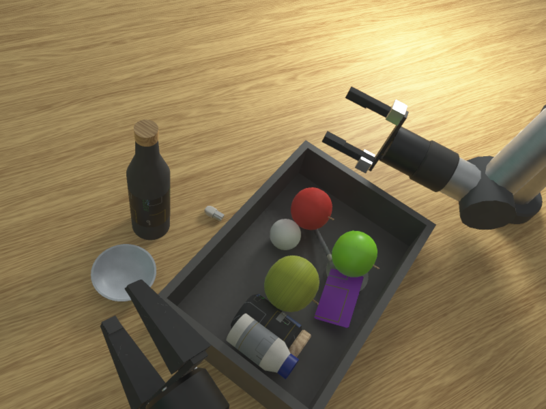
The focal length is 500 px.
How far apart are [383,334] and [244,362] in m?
0.247

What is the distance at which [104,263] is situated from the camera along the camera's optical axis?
754 millimetres

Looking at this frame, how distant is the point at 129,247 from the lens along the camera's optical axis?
0.766m

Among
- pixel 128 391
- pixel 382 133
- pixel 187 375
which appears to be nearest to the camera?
pixel 187 375

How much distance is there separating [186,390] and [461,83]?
0.981 m

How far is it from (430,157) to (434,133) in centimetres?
25.6

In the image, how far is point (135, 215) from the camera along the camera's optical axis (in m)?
0.750

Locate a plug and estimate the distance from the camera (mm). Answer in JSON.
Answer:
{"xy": [213, 213], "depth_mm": 835}

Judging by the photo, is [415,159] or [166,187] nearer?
[166,187]

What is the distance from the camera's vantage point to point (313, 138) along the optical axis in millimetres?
981

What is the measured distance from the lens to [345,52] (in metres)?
1.142

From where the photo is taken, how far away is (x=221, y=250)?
2.545ft

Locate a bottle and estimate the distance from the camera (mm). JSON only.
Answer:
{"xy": [261, 346], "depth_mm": 638}

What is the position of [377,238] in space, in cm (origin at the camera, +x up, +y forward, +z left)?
(-5.8, 87.4, -18.0)

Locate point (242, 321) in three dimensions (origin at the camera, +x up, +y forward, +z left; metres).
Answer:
(-0.152, 0.654, 0.039)

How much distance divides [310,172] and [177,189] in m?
0.236

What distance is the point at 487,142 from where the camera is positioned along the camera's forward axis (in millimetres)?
1059

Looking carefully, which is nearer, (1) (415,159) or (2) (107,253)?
(2) (107,253)

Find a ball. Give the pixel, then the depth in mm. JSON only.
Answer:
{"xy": [285, 234], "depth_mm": 791}

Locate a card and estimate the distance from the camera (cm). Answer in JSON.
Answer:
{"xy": [338, 298], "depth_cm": 77.0}

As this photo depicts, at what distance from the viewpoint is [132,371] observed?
1.592 feet
